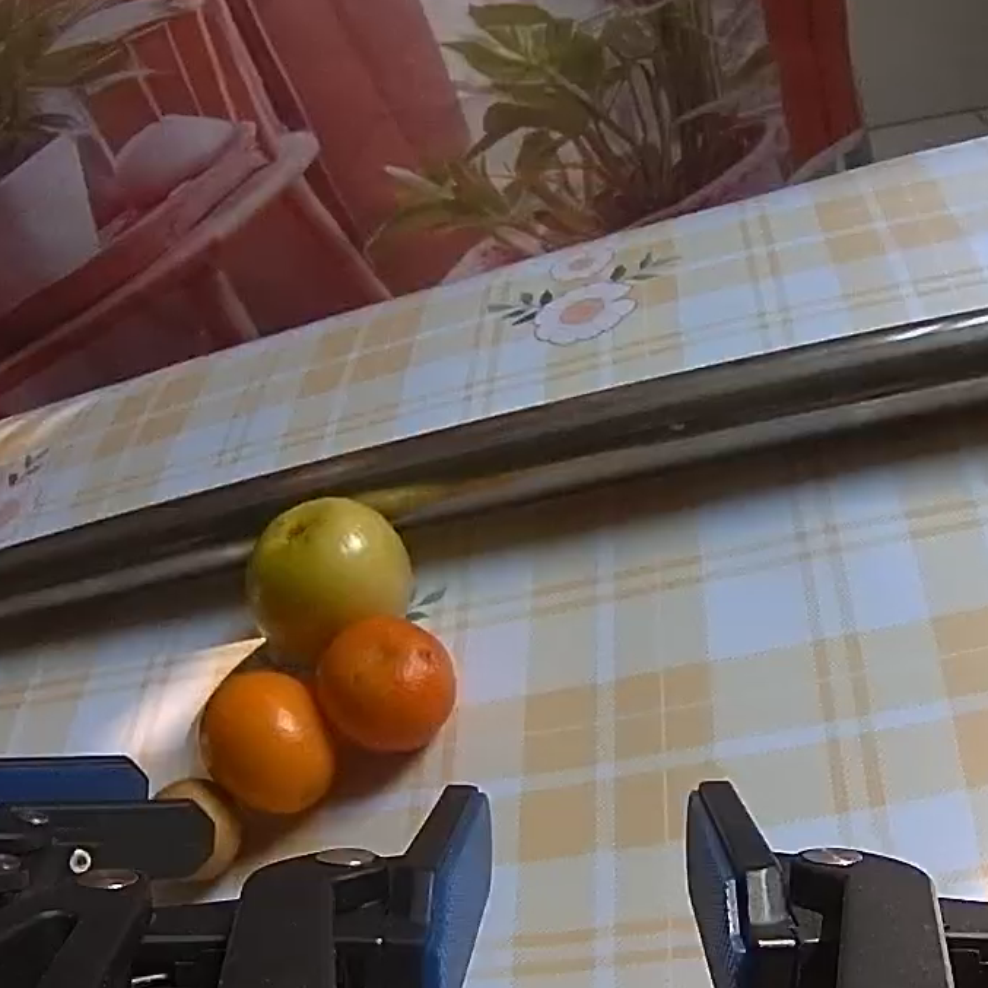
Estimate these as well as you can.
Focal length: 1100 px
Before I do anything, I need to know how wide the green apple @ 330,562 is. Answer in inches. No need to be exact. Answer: About 2 inches.
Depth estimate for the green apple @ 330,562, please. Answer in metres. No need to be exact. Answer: About 0.29 metres.
